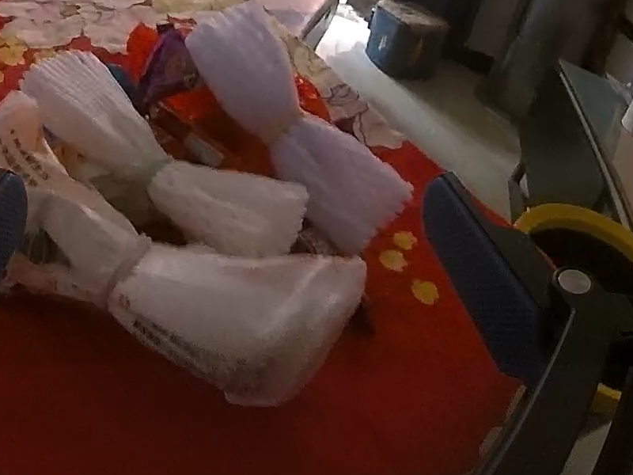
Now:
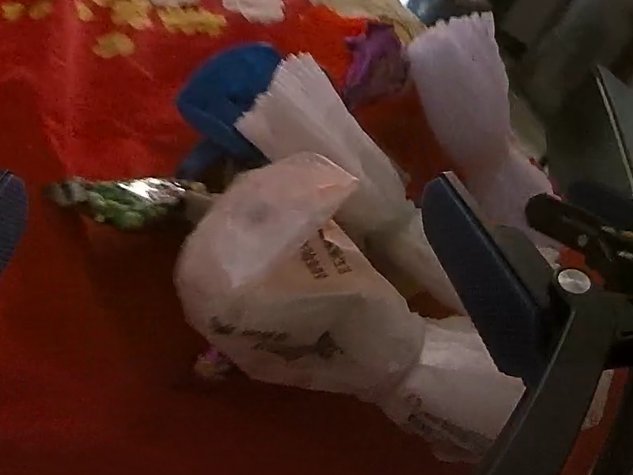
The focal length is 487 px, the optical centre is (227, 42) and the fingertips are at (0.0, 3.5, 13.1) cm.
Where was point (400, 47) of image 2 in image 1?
[184, 42]
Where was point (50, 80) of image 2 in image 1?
out of view
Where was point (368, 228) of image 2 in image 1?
[127, 175]
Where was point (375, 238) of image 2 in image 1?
[139, 186]
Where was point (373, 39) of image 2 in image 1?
[162, 39]
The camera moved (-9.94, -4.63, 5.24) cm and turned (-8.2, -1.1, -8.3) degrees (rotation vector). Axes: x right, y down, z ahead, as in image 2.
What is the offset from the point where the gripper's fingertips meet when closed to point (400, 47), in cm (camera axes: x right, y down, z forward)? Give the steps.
In image 1: (184, 42)
Lens distortion: small
Without the rotation = (184, 42) rotated by (8.2, 1.1, 8.3) degrees = (198, -34)
Disparity in x = 198 - 400 = -202 px
Pixels from centre = 198 - 227 = -29 px
Depth = (focal length * move right - pixels from centre * move ahead) / disparity = (487 * (-9.94) - (-29) * 5.24) / (-202) = (-4840.78 - (-151.96)) / (-202) = -4688.82 / (-202) = 23.2 cm
Right of the camera ~ 8.6 cm
Down from the camera ~ 0.3 cm
From the fingertips = (right, down, depth) - fingertips = (8.6, 0.3, 23.2) - (0.0, 3.5, 13.1) = (8.6, -3.2, 10.1) cm
Is that point where the fingertips would close? no
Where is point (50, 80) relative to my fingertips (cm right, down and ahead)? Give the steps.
In image 1: out of view, so can't triangulate
Depth by eye ~ 21.9 cm
Right of the camera ~ -8.4 cm
Down from the camera ~ 1.8 cm
From the fingertips = (right, down, depth) - fingertips = (-8.4, 1.8, 21.9) - (0.0, 3.5, 13.1) = (-8.4, -1.7, 8.8) cm
Is that point where the fingertips would close? no
